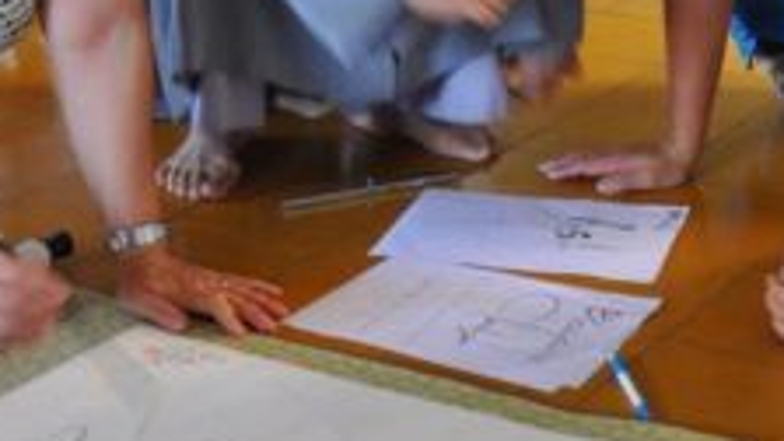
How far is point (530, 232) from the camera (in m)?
2.023
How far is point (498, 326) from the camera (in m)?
1.797
